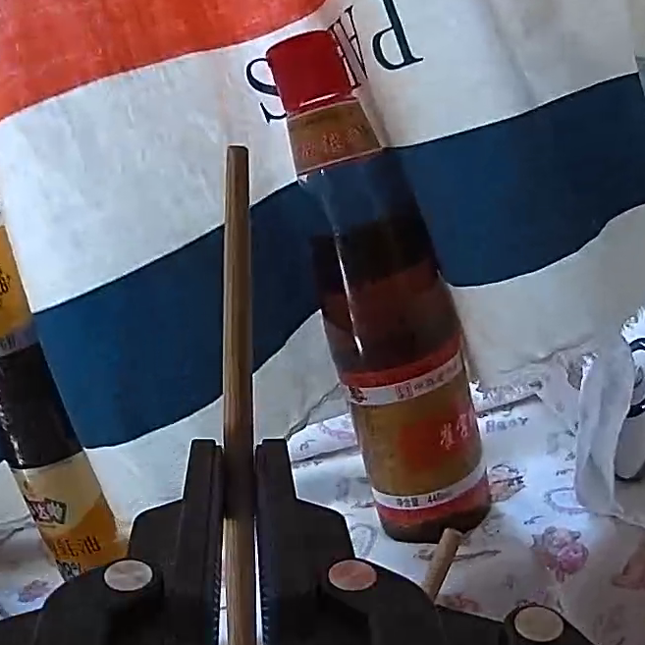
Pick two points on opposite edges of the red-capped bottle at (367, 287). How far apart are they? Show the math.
Real size ≈ 5.9 cm
Edges: (320, 300), (437, 268)
Size in pixels = √((437 - 320)² + (300 - 268)²) = 121 px
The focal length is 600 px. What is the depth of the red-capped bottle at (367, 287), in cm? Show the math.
Depth = focal length · real size / size in pixels = 600 · 5.9 / 121 = 29.3 cm
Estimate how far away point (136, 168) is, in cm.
24.2
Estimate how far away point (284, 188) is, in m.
0.293
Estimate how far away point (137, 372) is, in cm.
24.6
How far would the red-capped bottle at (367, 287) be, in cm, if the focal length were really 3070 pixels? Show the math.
Depth = focal length · real size / size in pixels = 3070 · 5.9 / 121 = 149.7 cm
